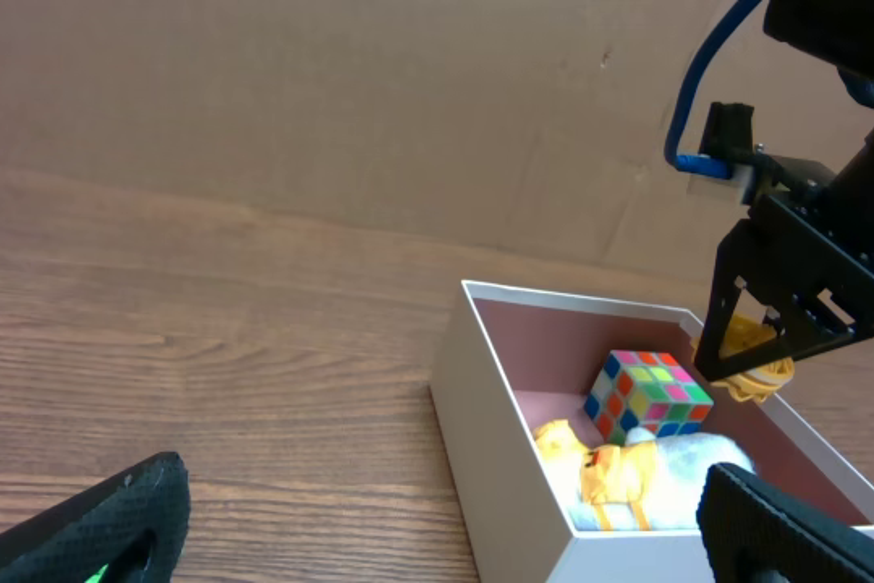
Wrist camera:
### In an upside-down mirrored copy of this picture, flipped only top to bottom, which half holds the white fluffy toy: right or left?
right

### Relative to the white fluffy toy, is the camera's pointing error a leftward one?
yes

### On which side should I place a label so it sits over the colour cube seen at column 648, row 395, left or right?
right

